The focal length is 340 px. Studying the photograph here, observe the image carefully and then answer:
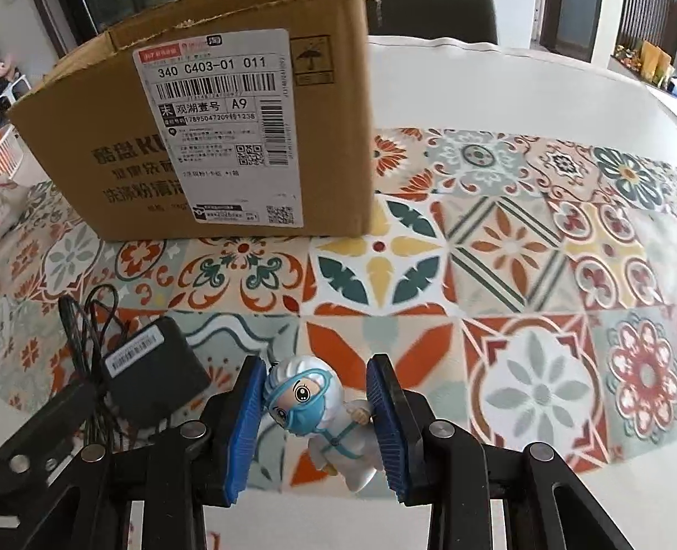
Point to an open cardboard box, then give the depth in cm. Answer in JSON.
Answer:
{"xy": [211, 127], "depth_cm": 15.5}

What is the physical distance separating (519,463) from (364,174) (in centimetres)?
15.4

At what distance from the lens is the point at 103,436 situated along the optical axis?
0.147 m

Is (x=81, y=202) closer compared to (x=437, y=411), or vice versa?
(x=437, y=411)

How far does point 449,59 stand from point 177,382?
1.626 ft

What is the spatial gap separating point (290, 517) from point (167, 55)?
0.226m

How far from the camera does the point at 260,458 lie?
0.154 meters

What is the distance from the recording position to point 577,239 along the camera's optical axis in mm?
212

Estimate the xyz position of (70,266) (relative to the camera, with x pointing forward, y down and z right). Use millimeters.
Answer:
(242, -8, -242)

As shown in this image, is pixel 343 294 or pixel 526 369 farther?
pixel 343 294

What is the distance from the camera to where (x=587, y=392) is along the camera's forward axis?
0.152 meters

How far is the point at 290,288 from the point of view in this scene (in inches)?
8.25

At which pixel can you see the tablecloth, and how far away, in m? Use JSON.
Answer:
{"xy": [532, 254], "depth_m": 0.208}

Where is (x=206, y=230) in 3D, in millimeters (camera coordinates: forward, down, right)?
(228, -31, -93)

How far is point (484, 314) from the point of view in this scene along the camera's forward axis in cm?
18.8

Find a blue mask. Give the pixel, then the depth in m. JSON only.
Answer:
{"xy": [315, 415], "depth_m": 0.098}

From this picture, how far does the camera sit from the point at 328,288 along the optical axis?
0.207 meters

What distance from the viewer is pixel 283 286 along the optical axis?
21.1 cm

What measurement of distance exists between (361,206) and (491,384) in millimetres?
125
